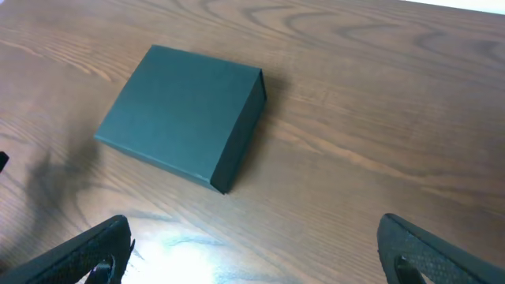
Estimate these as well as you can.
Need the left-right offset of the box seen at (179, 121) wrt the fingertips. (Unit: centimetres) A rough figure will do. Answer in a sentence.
I'd say 10 centimetres to the left.
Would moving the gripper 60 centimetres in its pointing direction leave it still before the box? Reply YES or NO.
NO
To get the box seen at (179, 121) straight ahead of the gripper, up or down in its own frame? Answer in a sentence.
It's down in the gripper's frame.
